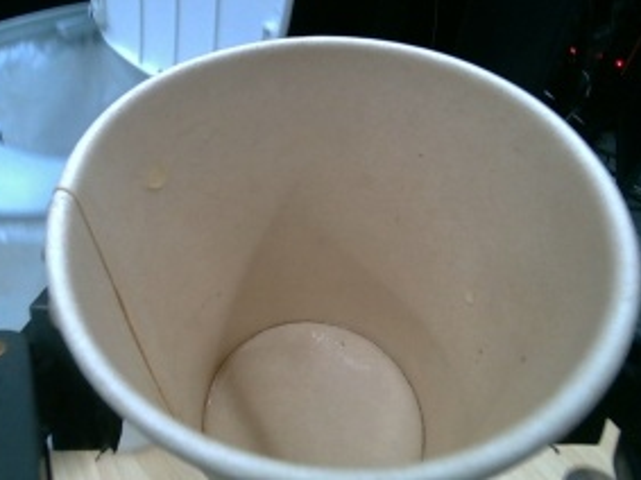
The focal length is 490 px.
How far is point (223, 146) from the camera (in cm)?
10.8
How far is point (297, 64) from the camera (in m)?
0.101
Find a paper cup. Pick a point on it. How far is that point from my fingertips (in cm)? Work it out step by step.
Where the fingertips would meet: pixel (302, 245), depth ≈ 11.2 cm
Paper cup: pixel (329, 266), depth ≈ 15.1 cm
Forward = object depth - fingertip depth = 15.1 - 11.2 = 3.9 cm
Right of the fingertips ≈ 1.1 cm
Down from the fingertips ≈ 0.9 cm
Distance = sqrt(forward^2 + right^2 + down^2) = sqrt(3.9^2 + 1.1^2 + 0.9^2) = 4.2 cm
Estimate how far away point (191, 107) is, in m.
0.095
